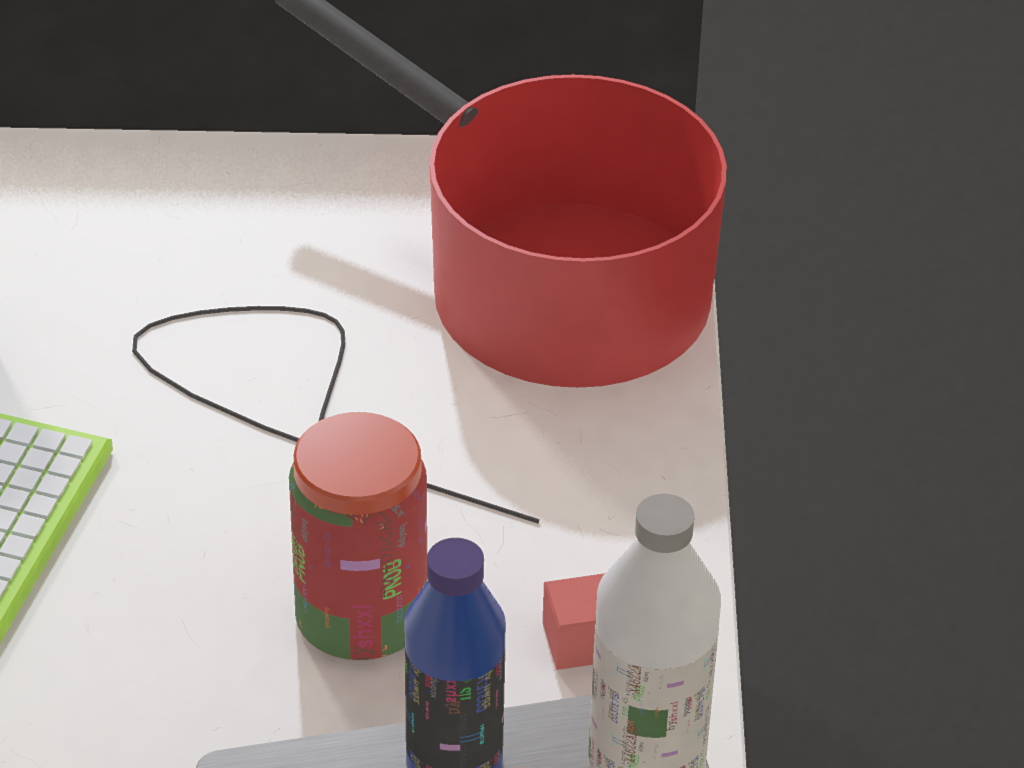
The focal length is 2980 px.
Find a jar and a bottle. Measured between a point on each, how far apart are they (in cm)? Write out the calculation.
Jar: pixel (357, 533), depth ≈ 174.7 cm
Bottle: pixel (455, 664), depth ≈ 157.5 cm
Difference across the image ≈ 8.6 cm
Depth difference = 174.7 - 157.5 = 17.2 cm
Total distance = √(difference across the image² + depth difference²) = √(8.6² + 17.2²) = 19.2 cm
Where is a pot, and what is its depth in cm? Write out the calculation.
Pixel: (561, 201)
Opposite edges: (446, 329), (512, 83)
Apparent size = √((512 - 446)² + (329 - 83)²) = 255 px
Physical size ≈ 18.0 cm
Distance from the camera = focal length × physical size / apparent size = 2980 × 18.0 / 255 = 210.4 cm
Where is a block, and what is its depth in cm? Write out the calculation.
Pixel: (571, 619)
Opposite edges: (570, 667), (574, 577)
Apparent size = √((574 - 570)² + (667 - 577)²) = 90 px
Physical size ≈ 5.5 cm
Distance from the camera = focal length × physical size / apparent size = 2980 × 5.5 / 90 = 182.1 cm
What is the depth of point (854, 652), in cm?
294.9
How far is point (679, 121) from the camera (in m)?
2.063
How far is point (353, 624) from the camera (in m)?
1.801
